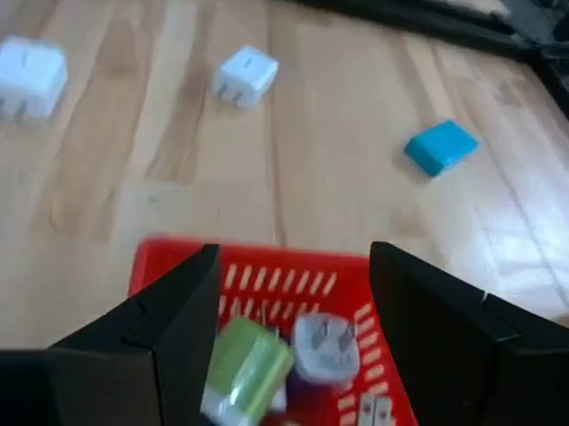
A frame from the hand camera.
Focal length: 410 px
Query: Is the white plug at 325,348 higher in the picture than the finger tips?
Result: No.
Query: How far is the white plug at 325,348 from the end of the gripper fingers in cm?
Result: That's about 8.8 centimetres.
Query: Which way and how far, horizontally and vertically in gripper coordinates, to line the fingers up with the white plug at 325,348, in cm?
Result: Go 1.5 centimetres right and 7.1 centimetres down.
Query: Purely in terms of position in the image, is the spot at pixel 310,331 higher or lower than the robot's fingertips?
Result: The spot at pixel 310,331 is lower in the image.
